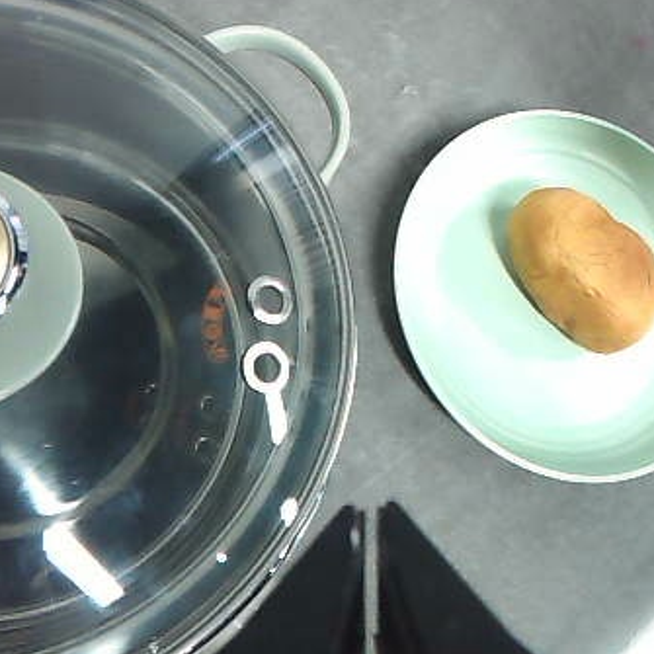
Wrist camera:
Someone sees this photo reflected in a mirror. Which half, left or right, should they look at to find the green plate at x=567, y=412?
Left.
Swinging the camera to the left, is the potato lost from view earlier or later than the middle of the current shot?
Earlier.
